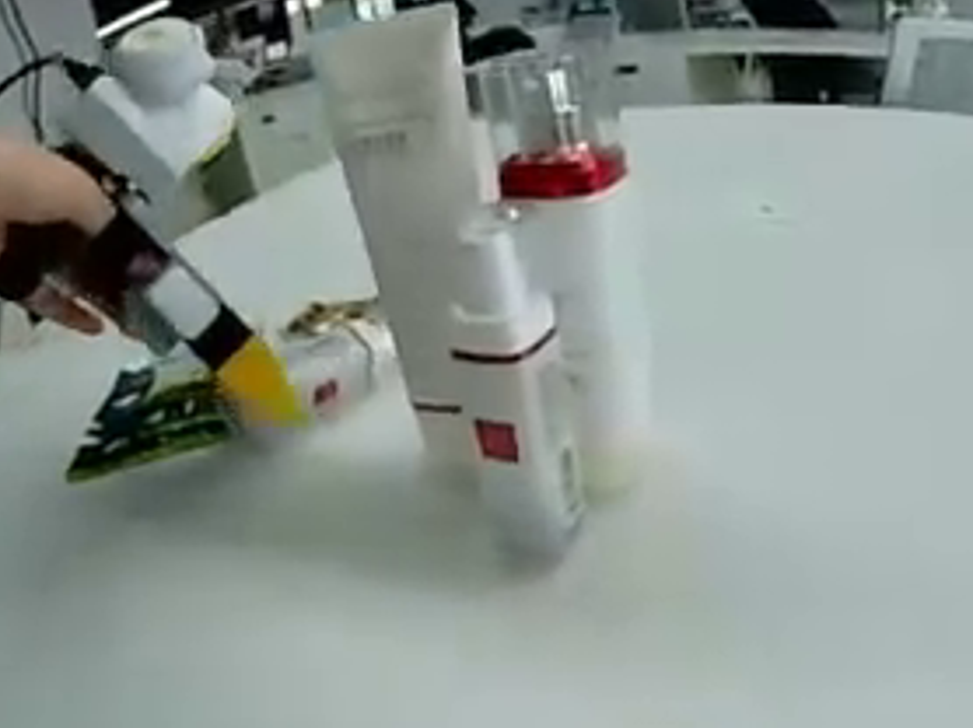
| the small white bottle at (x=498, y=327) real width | 0.032 meters |
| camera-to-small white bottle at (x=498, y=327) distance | 0.217 meters |
